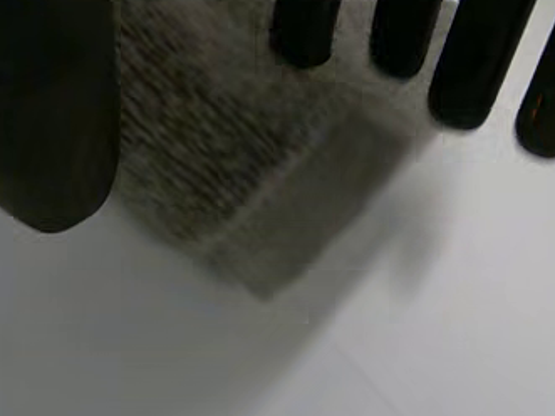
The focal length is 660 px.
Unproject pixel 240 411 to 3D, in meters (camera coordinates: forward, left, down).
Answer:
(0.131, 0.007, 0.040)

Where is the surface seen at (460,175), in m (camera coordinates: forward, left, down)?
(0.224, -0.063, -0.011)

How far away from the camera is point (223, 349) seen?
0.136 meters

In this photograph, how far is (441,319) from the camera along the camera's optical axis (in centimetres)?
17.8

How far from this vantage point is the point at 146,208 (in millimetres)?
144

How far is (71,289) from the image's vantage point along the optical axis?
12.5cm

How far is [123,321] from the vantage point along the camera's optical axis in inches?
5.03

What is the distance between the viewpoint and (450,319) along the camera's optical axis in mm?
180

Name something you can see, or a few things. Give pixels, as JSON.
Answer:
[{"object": "towel", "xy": [203, 123]}]

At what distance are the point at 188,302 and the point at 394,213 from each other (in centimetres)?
7.7

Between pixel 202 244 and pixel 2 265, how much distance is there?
42mm

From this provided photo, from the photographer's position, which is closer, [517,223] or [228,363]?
[228,363]

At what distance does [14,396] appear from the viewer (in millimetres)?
111

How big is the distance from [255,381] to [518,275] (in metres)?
0.113

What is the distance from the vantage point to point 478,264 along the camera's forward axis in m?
0.202

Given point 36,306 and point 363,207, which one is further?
point 363,207

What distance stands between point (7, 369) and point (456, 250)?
0.132 meters
